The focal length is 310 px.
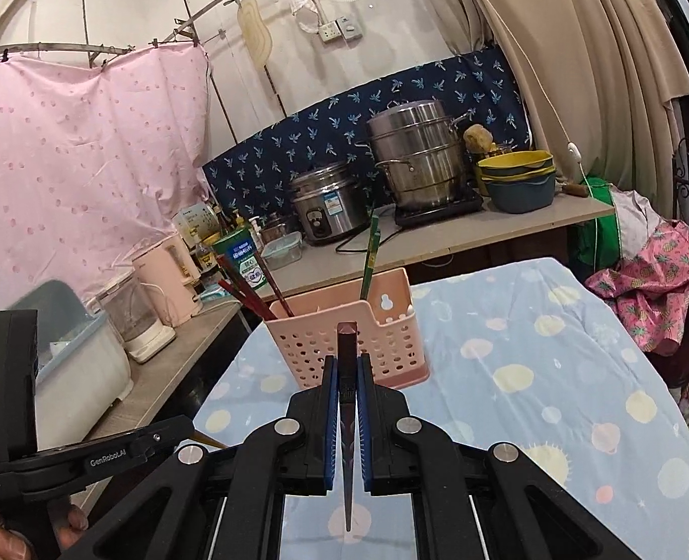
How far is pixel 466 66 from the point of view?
94.1 centimetres

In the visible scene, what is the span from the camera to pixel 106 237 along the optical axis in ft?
2.61

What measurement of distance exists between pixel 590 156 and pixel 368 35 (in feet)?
3.46

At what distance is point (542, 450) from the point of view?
231mm

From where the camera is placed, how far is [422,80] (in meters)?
1.02

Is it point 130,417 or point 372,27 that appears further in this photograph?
point 372,27

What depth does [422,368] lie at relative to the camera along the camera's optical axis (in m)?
0.40

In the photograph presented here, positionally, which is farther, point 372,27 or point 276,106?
point 276,106

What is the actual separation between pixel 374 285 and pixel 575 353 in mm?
292

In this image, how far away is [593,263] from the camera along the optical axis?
29.02 inches

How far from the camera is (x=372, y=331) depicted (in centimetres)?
36.9

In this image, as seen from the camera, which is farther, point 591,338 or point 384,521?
point 591,338

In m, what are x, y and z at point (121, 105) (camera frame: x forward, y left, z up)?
(0.873, 0.902, 0.712)

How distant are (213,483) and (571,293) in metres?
0.55

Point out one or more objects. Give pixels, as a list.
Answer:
- short gold-coloured stub (208, 440)

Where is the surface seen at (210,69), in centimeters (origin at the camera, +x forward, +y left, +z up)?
(119.6, 67.4, 105.8)

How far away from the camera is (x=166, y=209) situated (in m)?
1.15

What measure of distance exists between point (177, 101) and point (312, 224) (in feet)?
2.92
